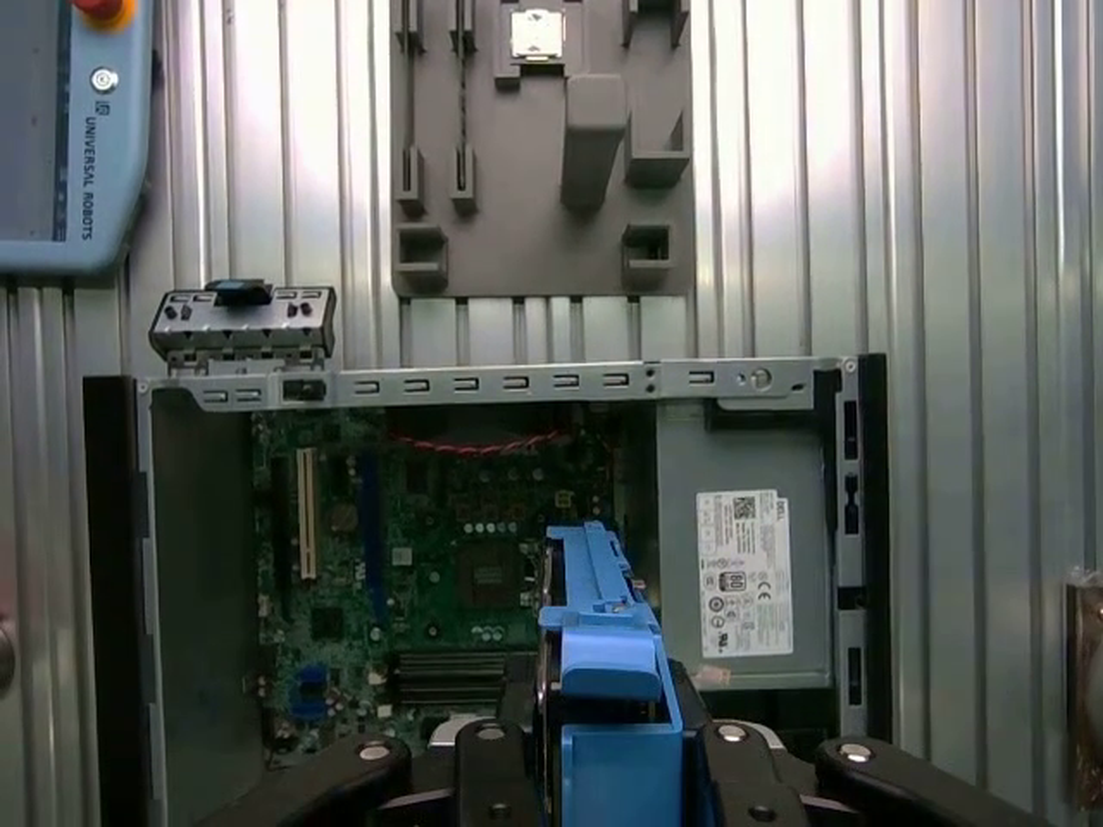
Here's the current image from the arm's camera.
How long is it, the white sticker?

around 7.8cm

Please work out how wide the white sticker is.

I'd put it at 4.3cm.

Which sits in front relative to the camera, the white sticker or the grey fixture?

That would be the white sticker.

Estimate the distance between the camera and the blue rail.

I'd say 13.2cm.

